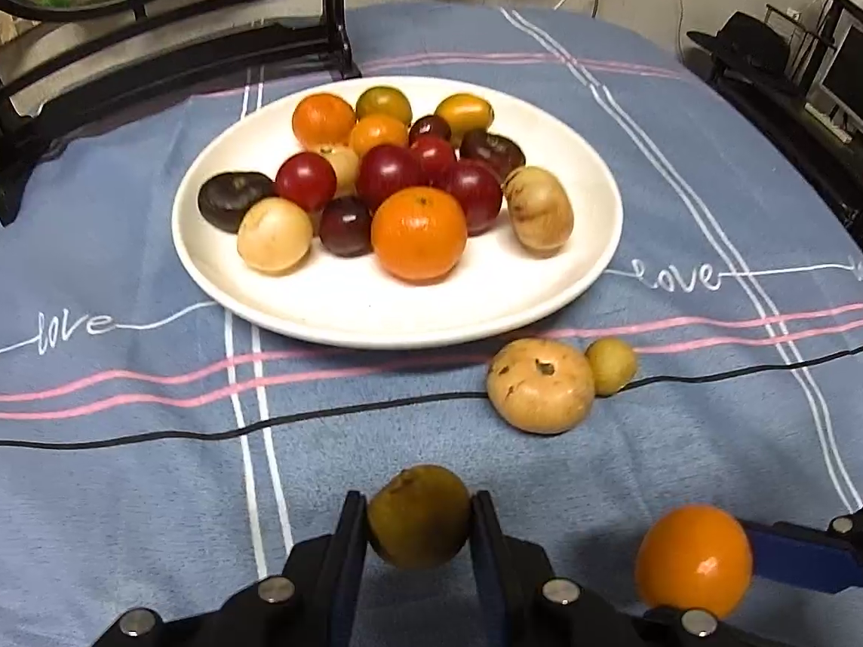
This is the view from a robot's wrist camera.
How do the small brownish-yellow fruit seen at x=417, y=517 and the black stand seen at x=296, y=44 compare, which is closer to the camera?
The small brownish-yellow fruit
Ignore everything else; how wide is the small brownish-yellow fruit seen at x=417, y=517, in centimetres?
Approximately 2.5 cm
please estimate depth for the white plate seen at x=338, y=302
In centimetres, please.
Approximately 22.1 cm
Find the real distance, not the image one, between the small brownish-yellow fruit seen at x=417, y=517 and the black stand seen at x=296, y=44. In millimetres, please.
Approximately 423 mm
